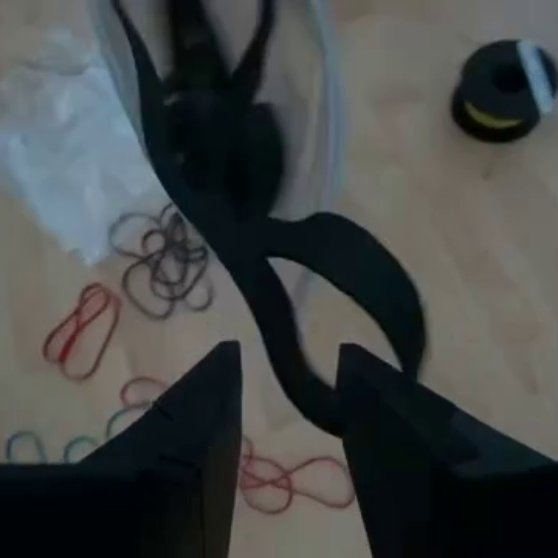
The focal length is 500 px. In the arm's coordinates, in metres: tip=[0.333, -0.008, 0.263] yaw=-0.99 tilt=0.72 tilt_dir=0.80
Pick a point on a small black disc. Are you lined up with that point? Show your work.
Small black disc: pixel (502, 84)
Going straight down, the gripper lands at: (323, 430)
Gap right in the picture ≈ 0.146 m
Gap up in the picture ≈ 0.241 m
Picture right, in the arm's axes = (cos(yaw), sin(yaw)) = (cos(-0.99), sin(-0.99)) = (0.549, -0.836)
Picture up, in the arm's axes = (-sin(yaw), cos(yaw)) = (0.836, 0.549)
Move = gap right × picture right + gap up × picture up = 0.146 × (0.549, -0.836) + 0.241 × (0.836, 0.549) = (0.282, 0.010) m
Goal = tip + move = (0.333, -0.008) + (0.282, 0.010) = (0.615, 0.002) m
Distance to move = √(0.282² + 0.010²) = 0.282 m
Lined up (within 0.02 m)? 0.282 ≥ 0.02, so no
